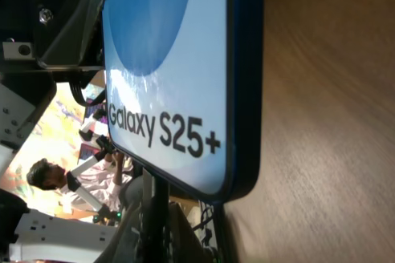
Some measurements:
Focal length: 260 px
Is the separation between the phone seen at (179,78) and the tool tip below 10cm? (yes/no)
Yes.
